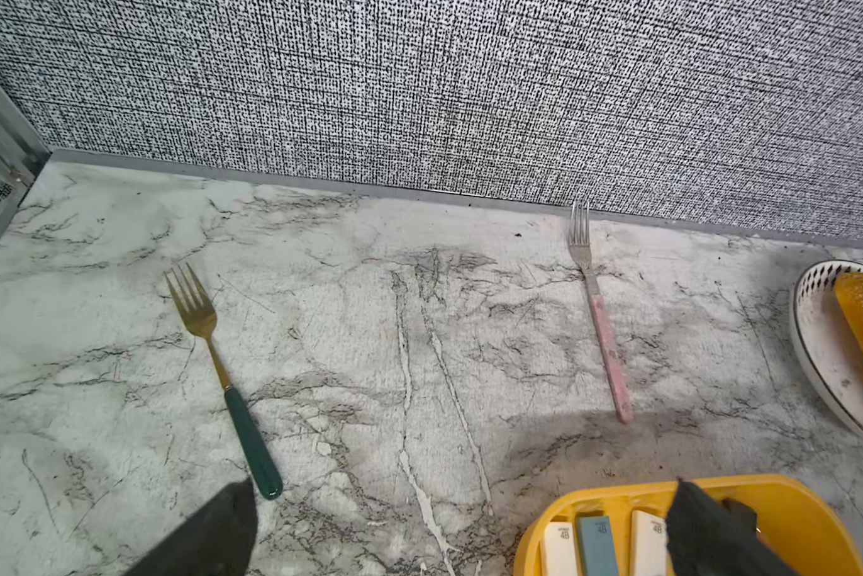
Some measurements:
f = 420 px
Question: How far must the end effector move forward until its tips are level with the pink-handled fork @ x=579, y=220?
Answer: Approx. 37.1cm.

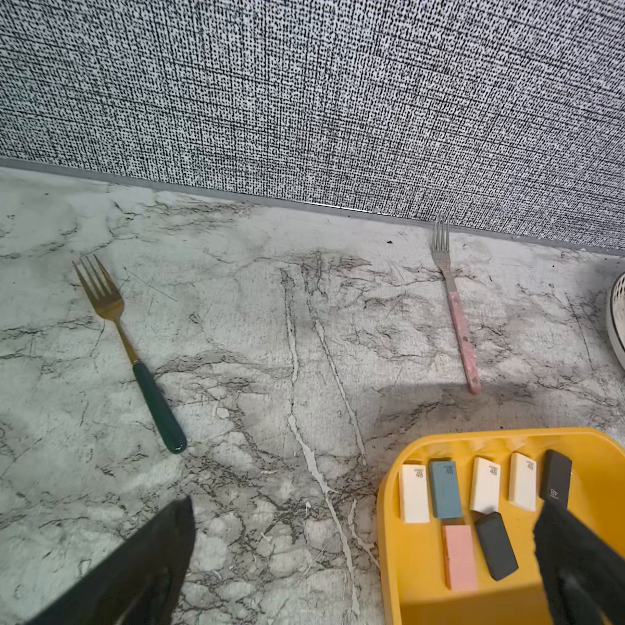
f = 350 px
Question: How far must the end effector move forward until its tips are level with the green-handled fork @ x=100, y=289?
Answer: Approx. 24.0cm.

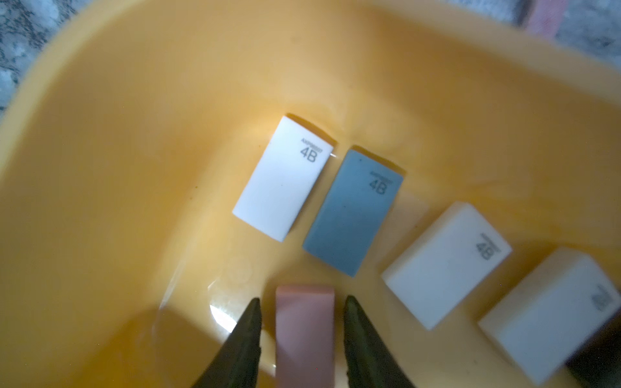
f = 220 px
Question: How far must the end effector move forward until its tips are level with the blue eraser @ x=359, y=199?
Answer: Approx. 1.5cm.

